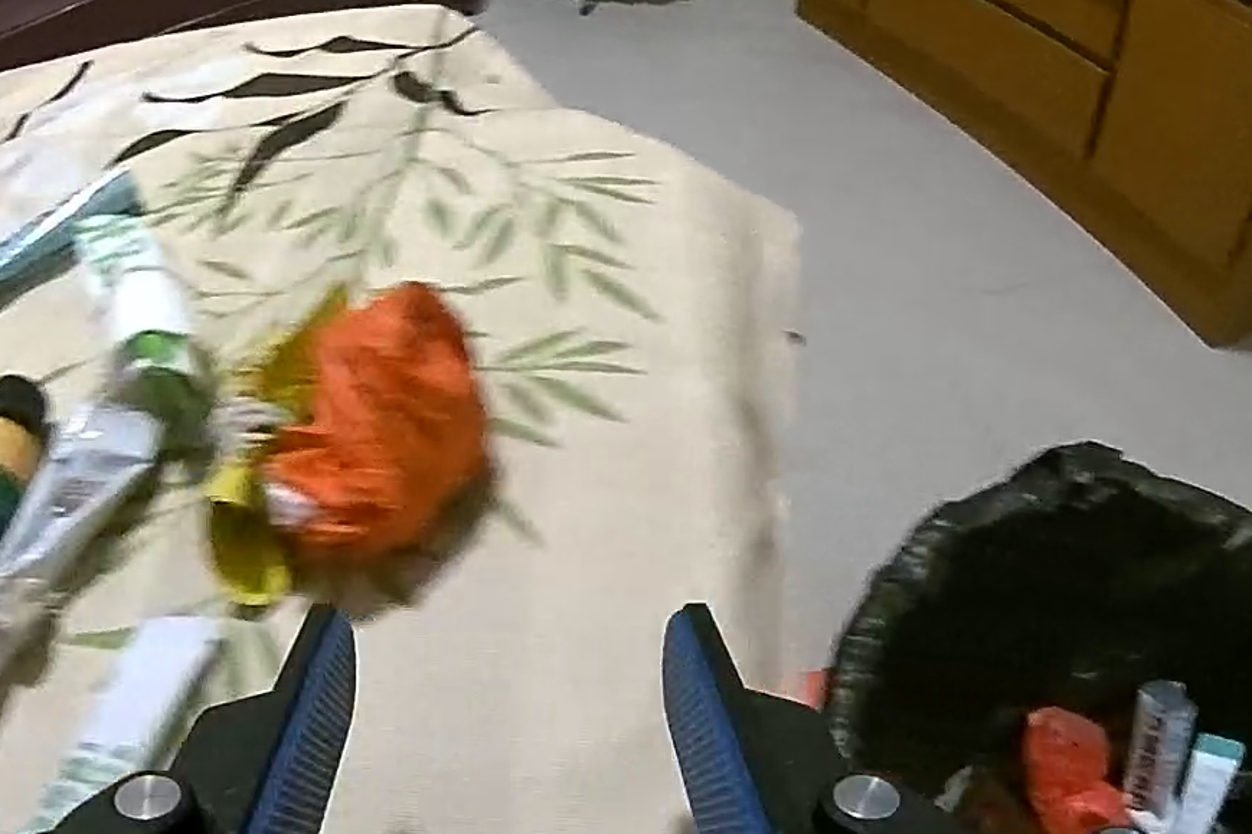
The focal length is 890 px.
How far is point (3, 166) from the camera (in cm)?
33.6
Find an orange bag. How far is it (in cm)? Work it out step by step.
Location: (394, 438)
Edge pixels: (337, 317), (404, 547)
Span in pixels = sqrt((404 - 337)^2 + (547 - 317)^2) = 240 px
Real span: about 4.9 cm
Distance from the camera = focal length * real span / span in pixels = 890 * 4.9 / 240 = 18.2 cm
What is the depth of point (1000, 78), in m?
1.359
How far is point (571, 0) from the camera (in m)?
2.161
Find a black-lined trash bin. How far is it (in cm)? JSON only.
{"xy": [1089, 575], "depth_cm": 31.4}
